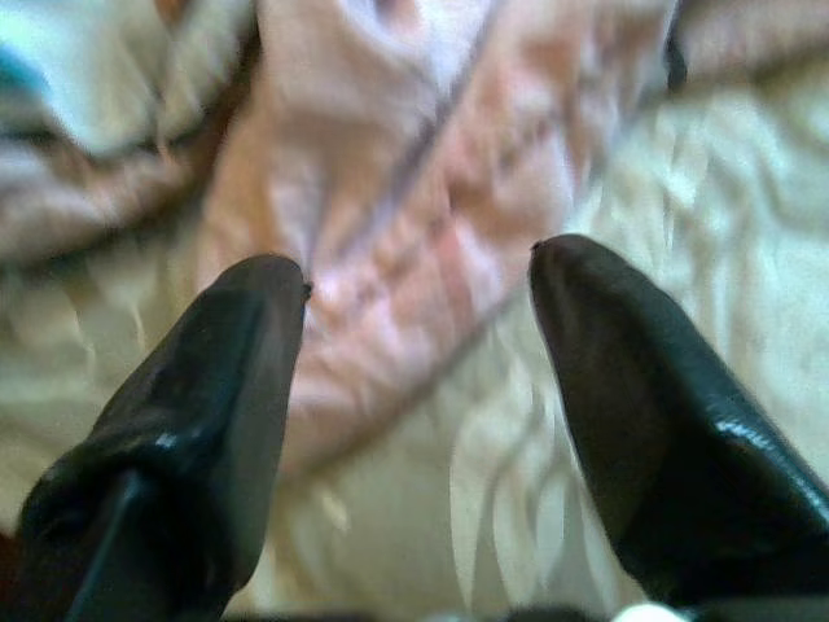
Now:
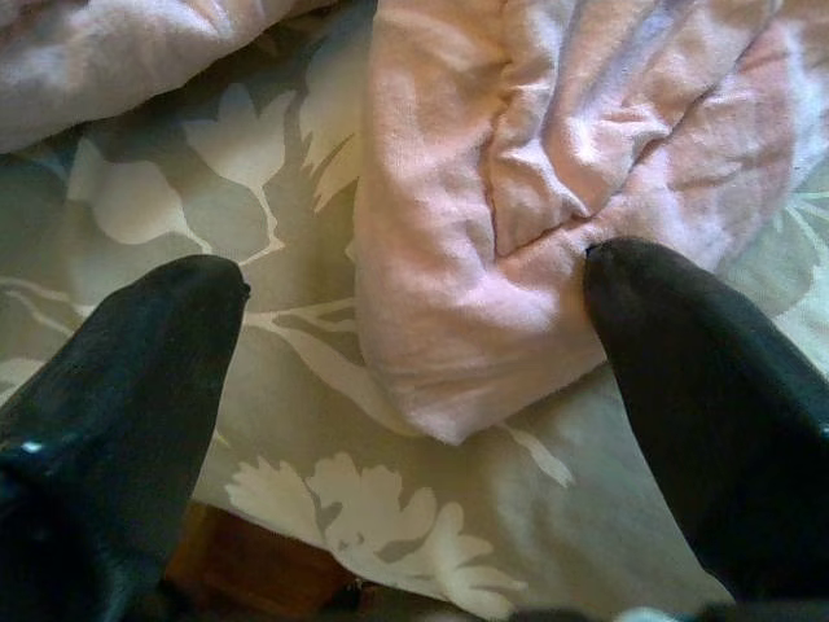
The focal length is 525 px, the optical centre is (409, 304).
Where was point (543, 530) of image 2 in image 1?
[332, 566]
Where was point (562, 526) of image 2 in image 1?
[345, 561]
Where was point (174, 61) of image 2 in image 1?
[78, 232]
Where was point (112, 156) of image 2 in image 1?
[32, 285]
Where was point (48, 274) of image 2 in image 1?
out of view
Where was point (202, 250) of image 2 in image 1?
[91, 354]
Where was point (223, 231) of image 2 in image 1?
[108, 340]
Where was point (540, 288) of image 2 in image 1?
[301, 380]
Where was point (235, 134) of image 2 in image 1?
[123, 274]
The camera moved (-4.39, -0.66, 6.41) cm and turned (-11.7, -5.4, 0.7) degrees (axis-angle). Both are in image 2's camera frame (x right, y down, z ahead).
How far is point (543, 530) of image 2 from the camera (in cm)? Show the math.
In image 1: (332, 566)
Lens distortion: small
With the camera's turn undone = (332, 566) rotated by (11.7, 5.4, -0.7) degrees = (388, 442)
Disparity in x = 388 - 543 = -155 px
Pixels from centre = 388 - 409 = -21 px
Depth = (focal length · move right - pixels from centre · move ahead) / disparity = (525 · (-4.39) - (-21) · 6.41) / (-155) = (-2304.75 - (-134.61)) / (-155) = -2170.14 / (-155) = 14.0 cm
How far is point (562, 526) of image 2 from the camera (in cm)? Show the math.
In image 1: (345, 561)
Lens distortion: small
With the camera's turn undone = (345, 561) rotated by (11.7, 5.4, -0.7) degrees = (400, 438)
Disparity in x = 400 - 562 = -162 px
Pixels from centre = 400 - 409 = -9 px
Depth = (focal length · move right - pixels from centre · move ahead) / disparity = (525 · (-4.39) - (-9) · 6.41) / (-162) = (-2304.75 - (-57.69)) / (-162) = -2247.06 / (-162) = 13.9 cm
